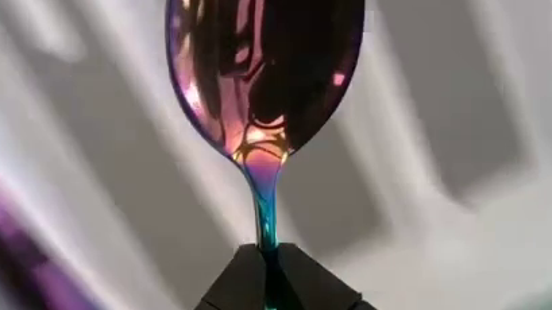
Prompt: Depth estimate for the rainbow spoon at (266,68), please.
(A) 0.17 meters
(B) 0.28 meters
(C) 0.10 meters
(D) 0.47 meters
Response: (C) 0.10 meters

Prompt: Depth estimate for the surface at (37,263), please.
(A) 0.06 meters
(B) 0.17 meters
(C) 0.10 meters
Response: (B) 0.17 meters

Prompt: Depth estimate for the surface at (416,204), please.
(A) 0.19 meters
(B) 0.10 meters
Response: (A) 0.19 meters

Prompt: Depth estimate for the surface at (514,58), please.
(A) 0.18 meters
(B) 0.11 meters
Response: (A) 0.18 meters

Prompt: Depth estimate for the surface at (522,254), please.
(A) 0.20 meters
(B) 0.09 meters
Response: (A) 0.20 meters

